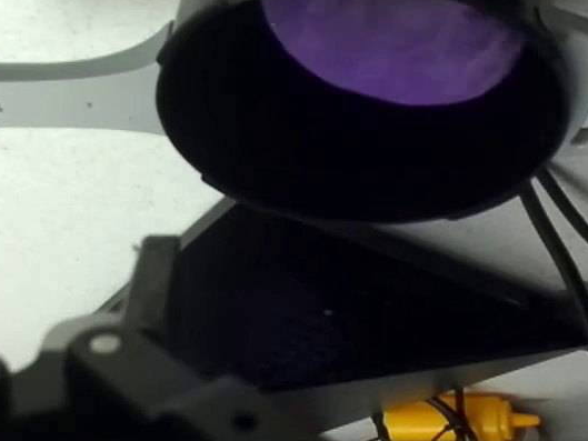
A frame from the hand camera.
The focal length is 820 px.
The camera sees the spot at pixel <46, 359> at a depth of 11.9 centimeters.
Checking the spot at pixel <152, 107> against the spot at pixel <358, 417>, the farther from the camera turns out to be the spot at pixel <358, 417>.
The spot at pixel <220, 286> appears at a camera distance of 51.8 centimeters.
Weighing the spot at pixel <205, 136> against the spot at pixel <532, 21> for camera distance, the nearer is the spot at pixel <532, 21>.
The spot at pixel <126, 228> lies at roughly 47.3 centimeters from the camera.
